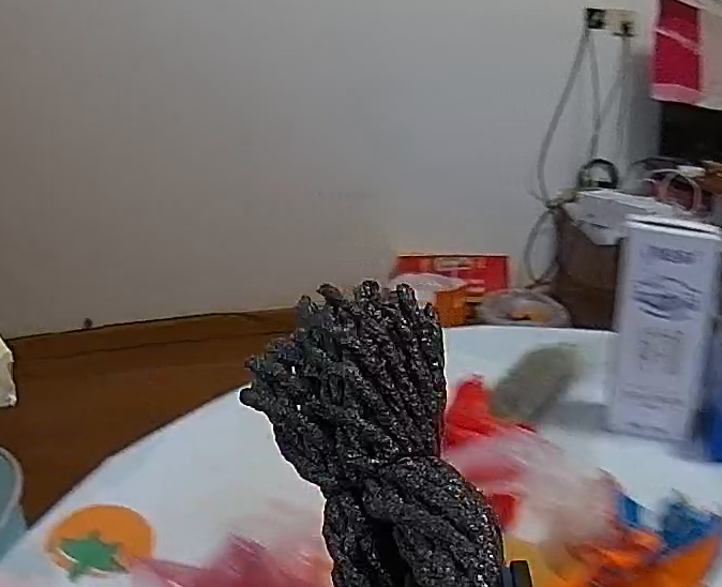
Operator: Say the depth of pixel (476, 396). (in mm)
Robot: It's about 334 mm away.
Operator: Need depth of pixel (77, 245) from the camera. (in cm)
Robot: Maybe 215.1 cm.
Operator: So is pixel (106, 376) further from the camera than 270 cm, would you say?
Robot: nope
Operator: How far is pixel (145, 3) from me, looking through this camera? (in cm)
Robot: I'd say 190.3 cm.
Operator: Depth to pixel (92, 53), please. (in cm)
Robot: That's 194.1 cm.
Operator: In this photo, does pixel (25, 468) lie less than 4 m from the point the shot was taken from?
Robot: yep
